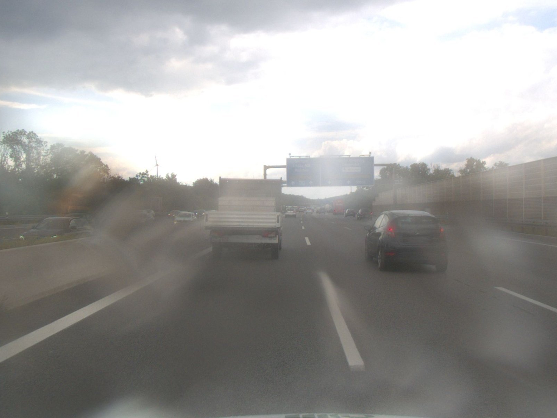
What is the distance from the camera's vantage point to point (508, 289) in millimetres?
10895

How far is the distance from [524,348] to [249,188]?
11.2m

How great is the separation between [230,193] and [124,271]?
4.24 m

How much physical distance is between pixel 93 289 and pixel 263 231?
465cm

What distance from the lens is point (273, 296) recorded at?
32.5 feet

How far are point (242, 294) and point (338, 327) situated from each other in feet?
10.6

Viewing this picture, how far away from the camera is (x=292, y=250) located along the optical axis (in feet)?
66.0

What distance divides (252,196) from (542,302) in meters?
9.11

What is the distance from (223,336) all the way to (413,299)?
4.09m

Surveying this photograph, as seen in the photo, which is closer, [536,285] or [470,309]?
[470,309]

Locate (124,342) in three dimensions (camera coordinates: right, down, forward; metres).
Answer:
(-1.74, 1.44, 6.44)

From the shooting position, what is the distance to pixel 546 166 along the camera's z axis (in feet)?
153

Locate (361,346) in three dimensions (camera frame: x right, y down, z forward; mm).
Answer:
(939, 1483, 6366)

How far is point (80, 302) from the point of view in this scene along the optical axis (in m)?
9.25

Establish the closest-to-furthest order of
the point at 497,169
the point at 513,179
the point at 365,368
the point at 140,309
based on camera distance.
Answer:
1. the point at 365,368
2. the point at 140,309
3. the point at 513,179
4. the point at 497,169

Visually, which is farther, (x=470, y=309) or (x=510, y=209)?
(x=510, y=209)

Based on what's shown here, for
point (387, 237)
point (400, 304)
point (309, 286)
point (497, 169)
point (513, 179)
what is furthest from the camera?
point (497, 169)

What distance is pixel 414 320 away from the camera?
779 centimetres

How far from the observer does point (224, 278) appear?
40.9ft

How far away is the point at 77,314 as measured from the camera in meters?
8.20

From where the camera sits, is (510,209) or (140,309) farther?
(510,209)

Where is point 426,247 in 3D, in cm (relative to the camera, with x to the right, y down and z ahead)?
(320, 79, 1201)

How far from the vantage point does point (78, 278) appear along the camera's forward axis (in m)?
11.0
